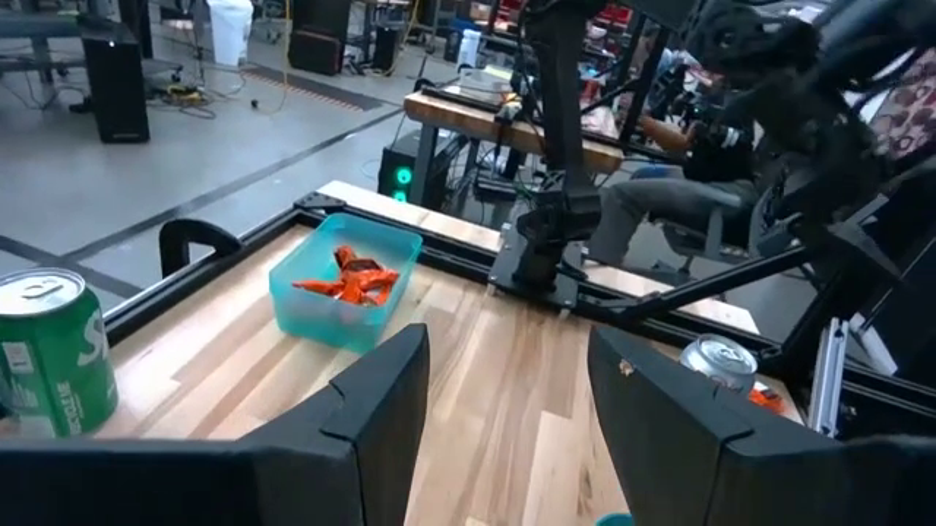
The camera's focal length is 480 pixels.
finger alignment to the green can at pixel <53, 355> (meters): left by 0.292, down by 0.109
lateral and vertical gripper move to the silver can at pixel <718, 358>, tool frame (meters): right by 0.216, down by 0.171
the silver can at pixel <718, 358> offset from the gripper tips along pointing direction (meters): 0.282
